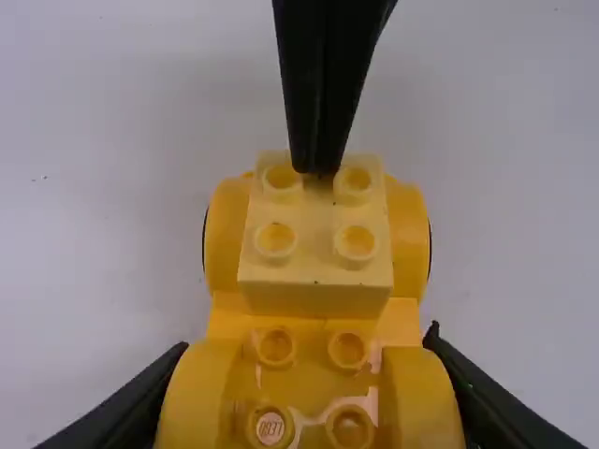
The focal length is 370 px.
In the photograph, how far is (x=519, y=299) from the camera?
4.44 inches

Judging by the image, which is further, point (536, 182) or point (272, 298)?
point (536, 182)

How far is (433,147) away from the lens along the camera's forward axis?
0.482 ft

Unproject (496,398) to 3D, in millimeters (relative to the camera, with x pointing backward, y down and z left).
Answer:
(-64, 30, -33)

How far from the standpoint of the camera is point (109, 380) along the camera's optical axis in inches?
3.92

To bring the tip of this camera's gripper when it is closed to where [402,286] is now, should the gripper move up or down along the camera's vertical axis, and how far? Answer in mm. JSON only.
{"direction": "up", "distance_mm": 20}

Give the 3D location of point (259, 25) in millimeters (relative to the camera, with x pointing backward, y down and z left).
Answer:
(-194, -108, 26)

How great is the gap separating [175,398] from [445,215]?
0.337 ft

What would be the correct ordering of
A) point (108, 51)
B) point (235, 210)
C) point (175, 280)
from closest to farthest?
point (235, 210), point (175, 280), point (108, 51)

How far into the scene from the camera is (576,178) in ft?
0.456

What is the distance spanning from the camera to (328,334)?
0.081 metres

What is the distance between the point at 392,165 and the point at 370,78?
0.054 metres

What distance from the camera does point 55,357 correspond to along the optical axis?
10.3 cm

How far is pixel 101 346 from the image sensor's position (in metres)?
0.104

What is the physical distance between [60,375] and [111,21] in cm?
18.4

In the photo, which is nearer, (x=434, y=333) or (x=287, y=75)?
(x=287, y=75)

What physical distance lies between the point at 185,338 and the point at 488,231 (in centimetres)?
10.5

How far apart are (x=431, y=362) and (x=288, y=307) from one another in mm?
32

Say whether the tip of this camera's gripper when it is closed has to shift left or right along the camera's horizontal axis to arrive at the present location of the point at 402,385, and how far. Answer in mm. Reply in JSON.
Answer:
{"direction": "right", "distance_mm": 18}

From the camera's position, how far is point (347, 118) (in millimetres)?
69

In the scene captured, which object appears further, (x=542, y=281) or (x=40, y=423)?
(x=542, y=281)

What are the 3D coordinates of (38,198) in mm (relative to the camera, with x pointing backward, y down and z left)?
(-132, -11, 98)

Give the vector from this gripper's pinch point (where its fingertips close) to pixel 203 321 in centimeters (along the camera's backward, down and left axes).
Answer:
(-1.4, -0.7, 3.1)

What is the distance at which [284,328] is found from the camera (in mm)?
79

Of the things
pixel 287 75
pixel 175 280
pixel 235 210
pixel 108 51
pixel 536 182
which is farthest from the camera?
pixel 108 51

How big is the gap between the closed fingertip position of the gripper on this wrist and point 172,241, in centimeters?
6.2

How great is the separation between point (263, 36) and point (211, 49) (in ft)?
0.092
